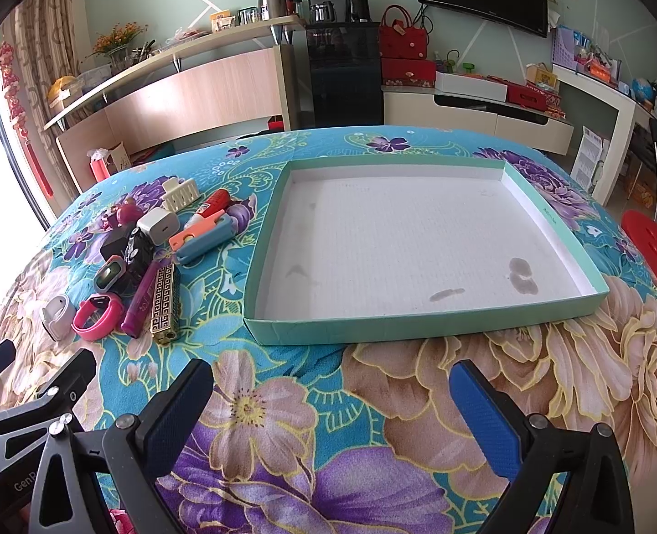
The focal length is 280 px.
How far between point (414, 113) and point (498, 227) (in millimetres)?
1203

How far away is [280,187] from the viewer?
0.953 feet

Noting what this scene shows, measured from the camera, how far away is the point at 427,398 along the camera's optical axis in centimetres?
14.5

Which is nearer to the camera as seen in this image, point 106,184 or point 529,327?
point 529,327

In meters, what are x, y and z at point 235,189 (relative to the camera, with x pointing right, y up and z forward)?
(-0.125, 0.105, 0.350)

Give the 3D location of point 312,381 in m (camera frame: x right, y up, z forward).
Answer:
(-0.010, -0.070, 0.161)

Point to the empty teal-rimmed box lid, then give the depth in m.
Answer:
[421,328], 0.163 m

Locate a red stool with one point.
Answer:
(654, 260)

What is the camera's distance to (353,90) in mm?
1121

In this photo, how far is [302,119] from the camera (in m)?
1.32

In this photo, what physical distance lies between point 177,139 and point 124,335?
68.34 inches

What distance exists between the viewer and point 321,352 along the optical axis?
0.18 m

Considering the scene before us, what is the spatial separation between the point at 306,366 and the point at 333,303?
0.05 meters

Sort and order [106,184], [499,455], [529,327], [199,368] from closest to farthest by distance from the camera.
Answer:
[499,455] → [199,368] → [529,327] → [106,184]

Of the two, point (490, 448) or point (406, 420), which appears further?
point (406, 420)

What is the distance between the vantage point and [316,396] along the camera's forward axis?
0.15 metres

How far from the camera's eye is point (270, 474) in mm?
121

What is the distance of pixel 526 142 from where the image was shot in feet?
4.01

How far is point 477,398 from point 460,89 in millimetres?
1546
